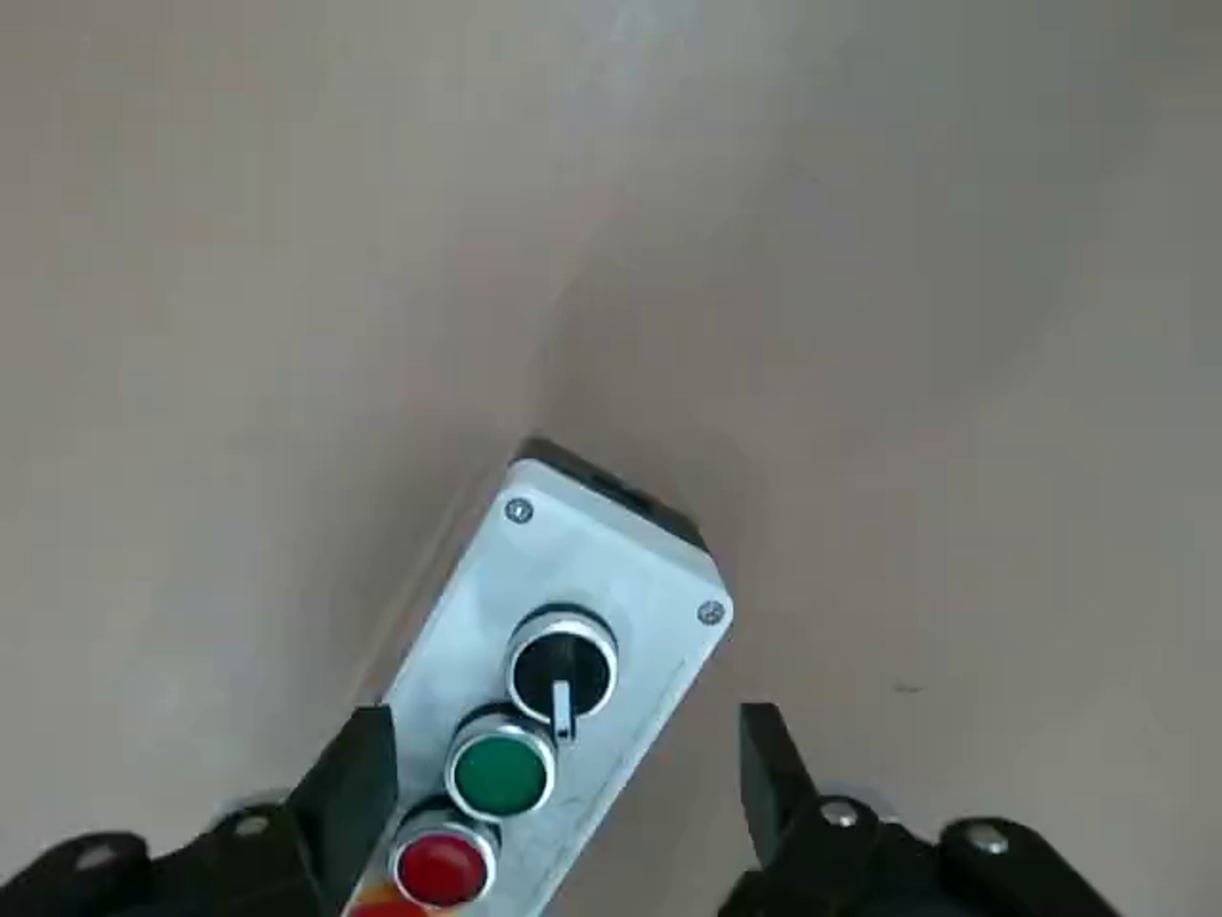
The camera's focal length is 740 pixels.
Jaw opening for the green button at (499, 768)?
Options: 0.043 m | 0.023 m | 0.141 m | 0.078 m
0.023 m
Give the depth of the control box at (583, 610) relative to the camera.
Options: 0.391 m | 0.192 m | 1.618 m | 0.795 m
0.192 m
